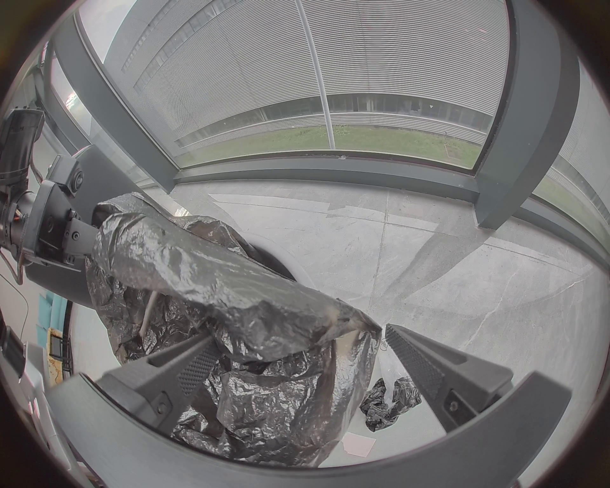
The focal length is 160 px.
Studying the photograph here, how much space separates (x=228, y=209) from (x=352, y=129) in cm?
48.6

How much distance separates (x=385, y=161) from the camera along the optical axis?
1.328ft

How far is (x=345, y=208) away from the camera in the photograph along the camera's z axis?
42.6 centimetres

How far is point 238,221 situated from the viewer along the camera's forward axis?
51.0 centimetres

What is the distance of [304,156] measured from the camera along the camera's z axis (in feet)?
1.661

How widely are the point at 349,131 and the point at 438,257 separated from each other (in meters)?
0.406

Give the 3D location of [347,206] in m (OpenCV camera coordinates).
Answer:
(0.116, -0.102, 0.426)

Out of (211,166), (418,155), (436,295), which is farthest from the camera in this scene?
(211,166)

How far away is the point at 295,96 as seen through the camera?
35.7 cm

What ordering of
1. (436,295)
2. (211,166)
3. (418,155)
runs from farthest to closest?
(211,166) → (418,155) → (436,295)

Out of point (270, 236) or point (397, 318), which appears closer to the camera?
point (397, 318)

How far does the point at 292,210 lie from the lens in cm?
47.1

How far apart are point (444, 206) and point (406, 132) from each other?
0.733 ft

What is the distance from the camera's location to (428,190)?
14.42 inches

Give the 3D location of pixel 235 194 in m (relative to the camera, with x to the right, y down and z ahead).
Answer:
(-0.262, -0.192, 0.585)

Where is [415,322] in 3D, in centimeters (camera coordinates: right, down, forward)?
(21.7, 15.2, 26.3)

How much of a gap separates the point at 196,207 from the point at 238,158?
0.926 feet

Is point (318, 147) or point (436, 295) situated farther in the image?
point (318, 147)

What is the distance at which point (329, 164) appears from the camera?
45.6cm

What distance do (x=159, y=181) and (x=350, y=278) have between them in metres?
1.106

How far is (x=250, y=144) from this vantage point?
0.554 metres

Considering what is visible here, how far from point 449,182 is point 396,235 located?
218 millimetres

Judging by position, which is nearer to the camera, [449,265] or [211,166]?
[449,265]
